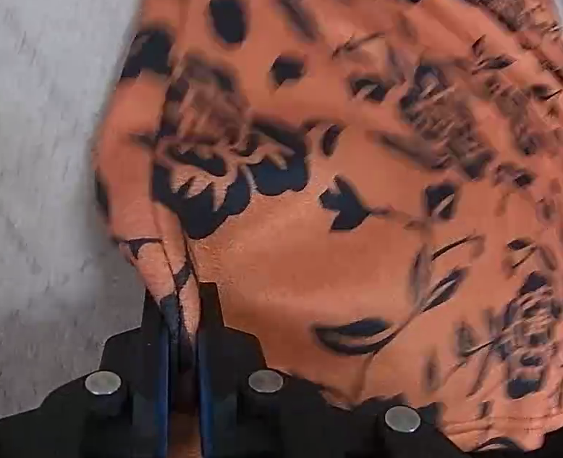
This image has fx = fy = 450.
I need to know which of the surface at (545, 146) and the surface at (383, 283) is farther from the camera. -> the surface at (545, 146)
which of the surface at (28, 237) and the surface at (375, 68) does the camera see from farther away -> the surface at (375, 68)
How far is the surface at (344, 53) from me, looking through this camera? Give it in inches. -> approx. 7.2 in
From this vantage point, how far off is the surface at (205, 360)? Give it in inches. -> approx. 3.4 in
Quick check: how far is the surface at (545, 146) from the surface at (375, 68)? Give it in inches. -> approx. 7.5 in
